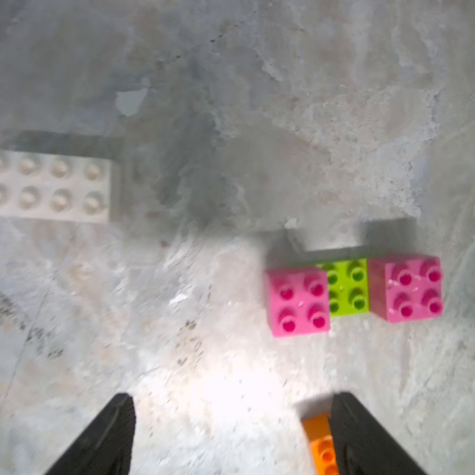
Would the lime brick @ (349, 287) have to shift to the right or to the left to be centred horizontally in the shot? Left
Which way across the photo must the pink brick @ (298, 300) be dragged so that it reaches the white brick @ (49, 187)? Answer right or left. Left
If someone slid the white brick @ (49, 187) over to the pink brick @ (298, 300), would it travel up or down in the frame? Down
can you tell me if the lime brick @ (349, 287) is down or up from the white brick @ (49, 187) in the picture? Down
